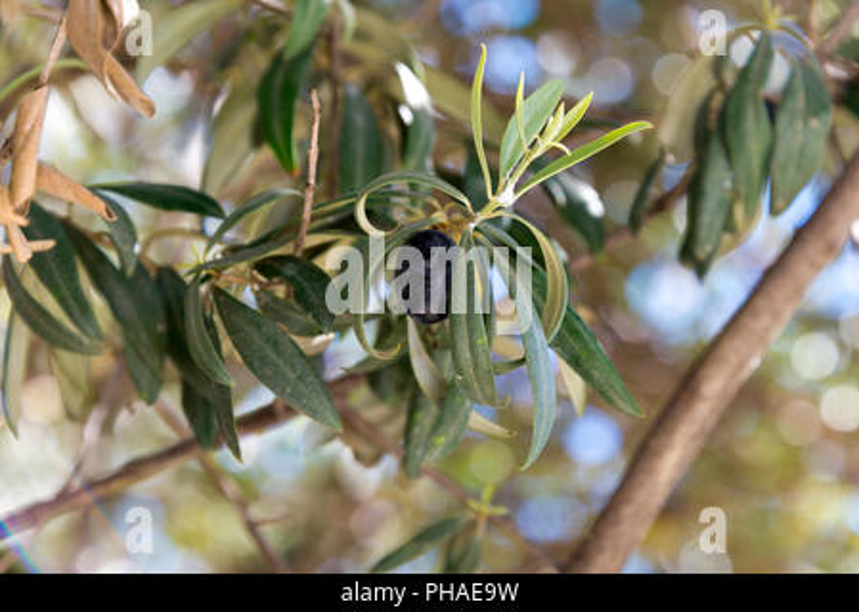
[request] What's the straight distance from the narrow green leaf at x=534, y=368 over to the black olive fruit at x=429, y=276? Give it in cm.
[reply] 3.1 centimetres
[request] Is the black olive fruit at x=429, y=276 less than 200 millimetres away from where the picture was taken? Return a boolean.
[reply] False
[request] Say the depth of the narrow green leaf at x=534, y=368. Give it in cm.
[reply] 28.5 centimetres
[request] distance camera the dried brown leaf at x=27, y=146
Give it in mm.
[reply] 276 millimetres
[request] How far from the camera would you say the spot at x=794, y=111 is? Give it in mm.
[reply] 416 millimetres
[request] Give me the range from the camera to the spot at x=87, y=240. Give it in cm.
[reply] 38.5 centimetres
